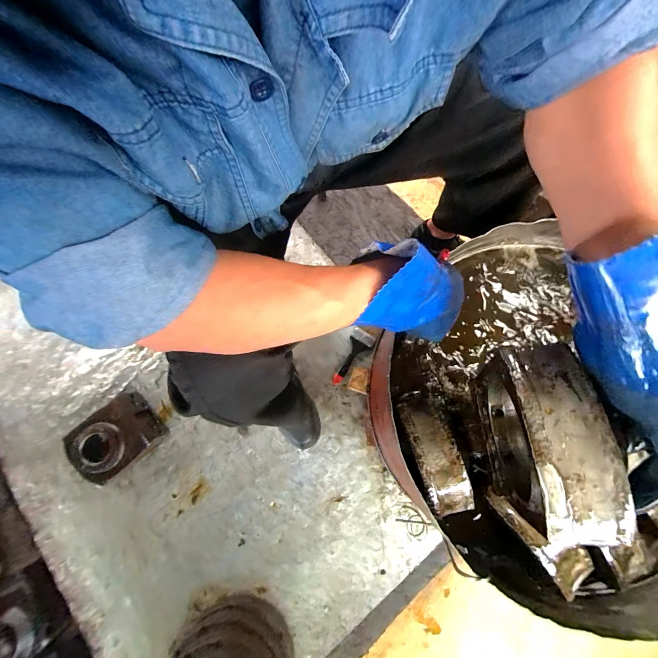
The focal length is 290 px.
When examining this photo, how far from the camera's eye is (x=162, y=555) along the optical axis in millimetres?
762

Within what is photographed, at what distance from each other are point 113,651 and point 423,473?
0.872 m

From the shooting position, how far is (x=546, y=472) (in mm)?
227

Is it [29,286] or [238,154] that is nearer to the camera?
[29,286]

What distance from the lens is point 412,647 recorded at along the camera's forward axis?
27.95 inches

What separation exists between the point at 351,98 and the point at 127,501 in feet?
3.389

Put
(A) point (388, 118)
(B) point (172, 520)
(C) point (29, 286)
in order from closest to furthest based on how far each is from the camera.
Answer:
(C) point (29, 286)
(A) point (388, 118)
(B) point (172, 520)

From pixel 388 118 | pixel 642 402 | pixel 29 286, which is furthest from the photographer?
pixel 388 118

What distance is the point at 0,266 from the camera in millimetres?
169

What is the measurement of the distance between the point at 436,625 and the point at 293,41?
1114mm

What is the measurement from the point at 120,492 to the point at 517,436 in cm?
96.7

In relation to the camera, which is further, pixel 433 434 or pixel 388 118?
pixel 433 434

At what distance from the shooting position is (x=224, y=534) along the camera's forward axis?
30.22 inches

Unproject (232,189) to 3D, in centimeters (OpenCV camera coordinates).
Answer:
(-9.0, -13.0, 26.9)

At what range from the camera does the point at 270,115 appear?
8.96 inches

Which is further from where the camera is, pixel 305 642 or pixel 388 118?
pixel 305 642

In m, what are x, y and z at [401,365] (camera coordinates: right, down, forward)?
(0.128, 0.065, 0.505)

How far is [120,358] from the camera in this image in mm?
879

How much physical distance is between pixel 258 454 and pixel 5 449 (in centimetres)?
69.7

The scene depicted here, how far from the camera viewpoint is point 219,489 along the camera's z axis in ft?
2.591

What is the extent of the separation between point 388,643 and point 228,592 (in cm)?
41.4

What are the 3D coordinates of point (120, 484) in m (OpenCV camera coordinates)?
(-0.576, 0.428, 0.793)

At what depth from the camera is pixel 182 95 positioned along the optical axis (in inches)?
7.29
